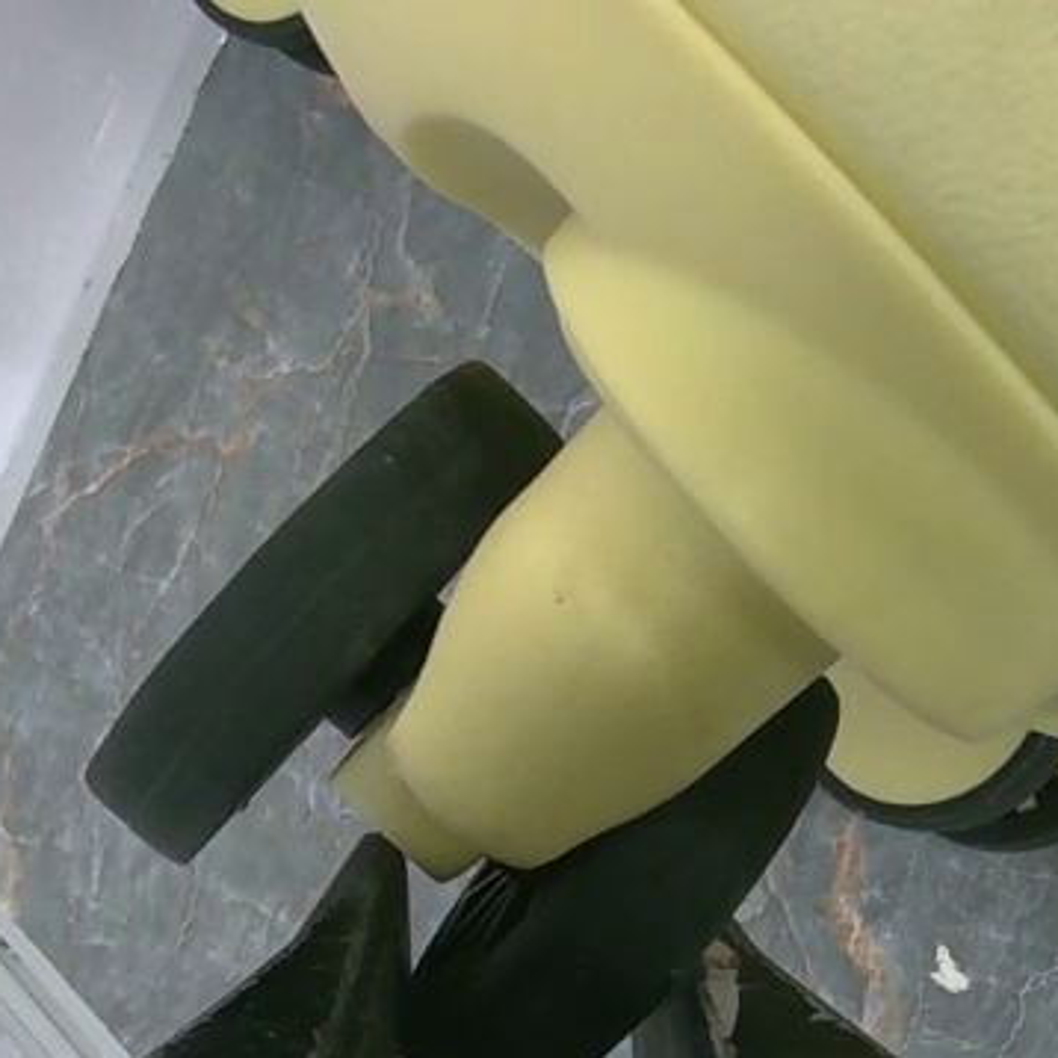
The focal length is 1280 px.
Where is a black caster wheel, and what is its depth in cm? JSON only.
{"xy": [297, 651], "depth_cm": 10.8}
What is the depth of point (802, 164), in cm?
6.8
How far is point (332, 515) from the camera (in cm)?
10.8
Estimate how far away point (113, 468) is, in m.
0.40
